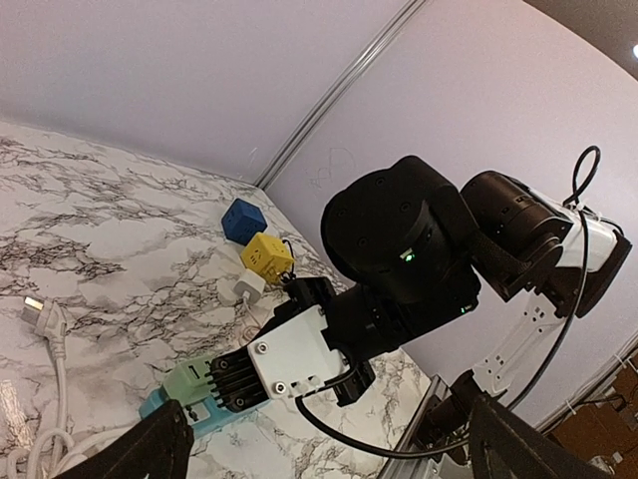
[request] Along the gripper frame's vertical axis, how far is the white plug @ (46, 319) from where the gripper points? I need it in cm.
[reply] The TCP, moving up or down in gripper coordinates to center on the white plug @ (46, 319), needs to go 5.5 centimetres down.
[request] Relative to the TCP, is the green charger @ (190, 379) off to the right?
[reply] no
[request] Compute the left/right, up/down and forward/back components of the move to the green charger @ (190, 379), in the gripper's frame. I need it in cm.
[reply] The TCP reaches the green charger @ (190, 379) after a tool-frame translation of 10.3 centimetres left, 10.0 centimetres down and 10.3 centimetres forward.
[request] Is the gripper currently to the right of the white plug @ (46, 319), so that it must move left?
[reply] yes
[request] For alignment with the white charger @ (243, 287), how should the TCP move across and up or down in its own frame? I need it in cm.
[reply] To line the gripper up with the white charger @ (243, 287) in its own frame, it should move 12.3 centimetres left and 17.1 centimetres down.
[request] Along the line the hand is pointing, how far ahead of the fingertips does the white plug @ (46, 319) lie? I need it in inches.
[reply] In the pointing direction, the distance still to close between the jaws and the white plug @ (46, 319) is 4.0 inches.
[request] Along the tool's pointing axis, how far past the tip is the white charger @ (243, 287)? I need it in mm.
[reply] The approach-axis offset between the TCP and the white charger @ (243, 287) is 354 millimetres.
